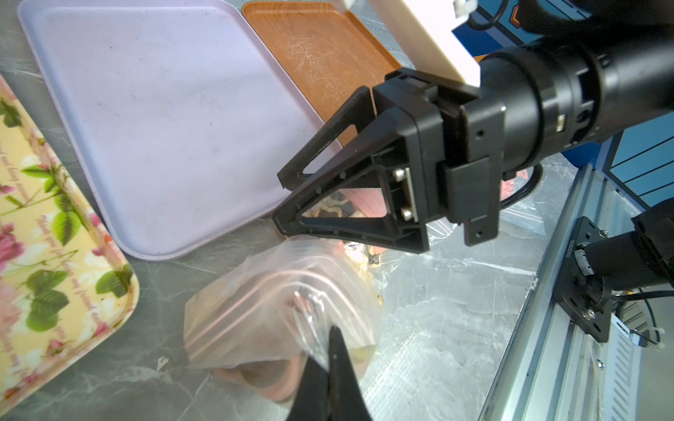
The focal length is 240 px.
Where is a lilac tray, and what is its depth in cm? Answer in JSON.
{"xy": [188, 116], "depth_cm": 24.2}
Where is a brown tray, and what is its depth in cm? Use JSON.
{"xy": [333, 57], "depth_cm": 37.7}
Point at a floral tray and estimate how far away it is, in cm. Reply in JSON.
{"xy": [68, 282], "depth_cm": 15.4}
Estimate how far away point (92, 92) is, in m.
0.220
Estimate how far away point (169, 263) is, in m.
0.179
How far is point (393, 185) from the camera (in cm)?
11.6
